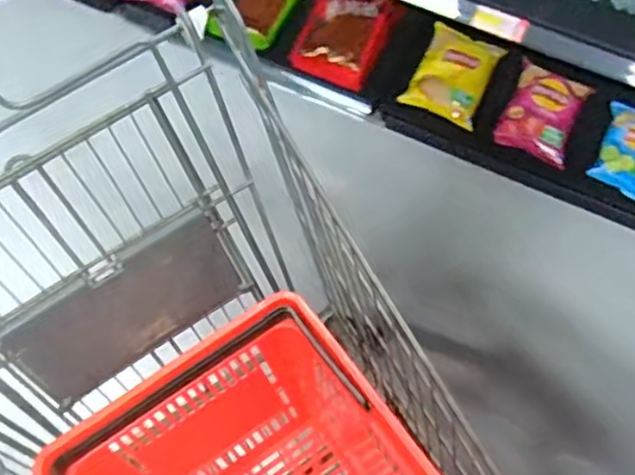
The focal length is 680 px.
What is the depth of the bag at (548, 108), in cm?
137.1
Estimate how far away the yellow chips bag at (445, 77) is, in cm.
141.6
